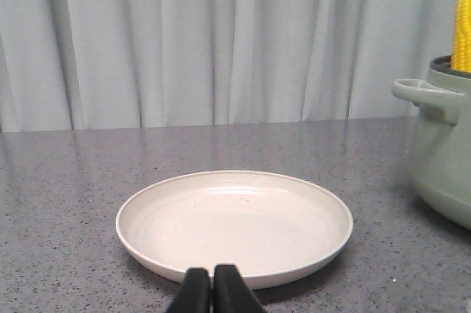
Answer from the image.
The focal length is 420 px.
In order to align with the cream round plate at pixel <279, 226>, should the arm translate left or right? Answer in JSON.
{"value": "right"}
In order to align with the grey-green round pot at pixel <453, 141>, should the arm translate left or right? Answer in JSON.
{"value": "right"}
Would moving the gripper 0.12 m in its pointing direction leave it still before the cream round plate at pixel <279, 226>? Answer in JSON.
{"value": true}
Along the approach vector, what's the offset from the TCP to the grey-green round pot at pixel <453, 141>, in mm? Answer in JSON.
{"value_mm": 228}
